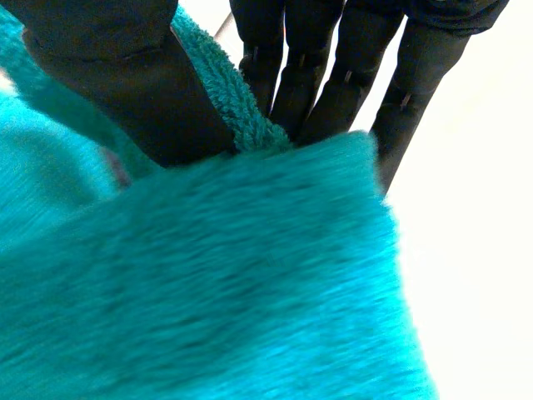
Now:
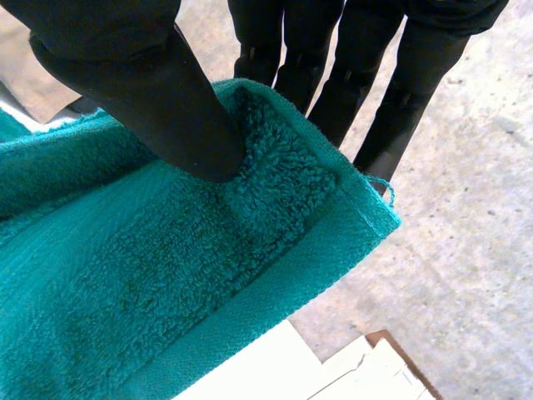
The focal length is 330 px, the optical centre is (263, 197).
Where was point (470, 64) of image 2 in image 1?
out of view
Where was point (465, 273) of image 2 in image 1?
out of view
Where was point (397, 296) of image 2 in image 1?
out of view
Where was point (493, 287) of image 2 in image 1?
out of view
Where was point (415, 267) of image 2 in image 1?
out of view
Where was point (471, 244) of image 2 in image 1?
out of view
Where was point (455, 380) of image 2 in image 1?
out of view
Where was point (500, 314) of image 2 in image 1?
out of view
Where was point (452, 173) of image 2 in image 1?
out of view
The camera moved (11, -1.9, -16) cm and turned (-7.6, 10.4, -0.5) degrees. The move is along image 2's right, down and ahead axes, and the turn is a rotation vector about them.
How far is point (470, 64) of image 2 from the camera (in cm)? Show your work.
Same point in image 1: out of view, so can't triangulate
Estimated depth ≈ 60.0 cm
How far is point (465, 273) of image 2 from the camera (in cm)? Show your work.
Same point in image 1: out of view, so can't triangulate
Estimated depth ≈ 59.7 cm
